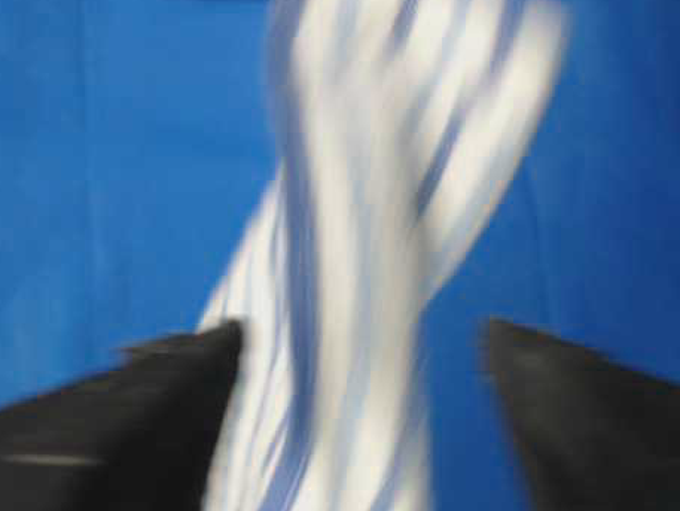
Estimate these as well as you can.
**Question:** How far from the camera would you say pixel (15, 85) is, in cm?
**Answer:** 47.7

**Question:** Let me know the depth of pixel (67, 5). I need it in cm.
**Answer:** 49.0

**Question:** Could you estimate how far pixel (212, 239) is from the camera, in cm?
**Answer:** 46.5

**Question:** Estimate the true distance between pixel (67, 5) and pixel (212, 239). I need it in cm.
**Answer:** 14.1

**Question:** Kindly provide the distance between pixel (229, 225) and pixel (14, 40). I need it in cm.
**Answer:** 14.1

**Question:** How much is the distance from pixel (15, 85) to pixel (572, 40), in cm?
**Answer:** 28.5

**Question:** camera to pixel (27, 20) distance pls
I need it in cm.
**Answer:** 48.6

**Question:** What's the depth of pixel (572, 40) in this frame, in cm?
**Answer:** 51.5

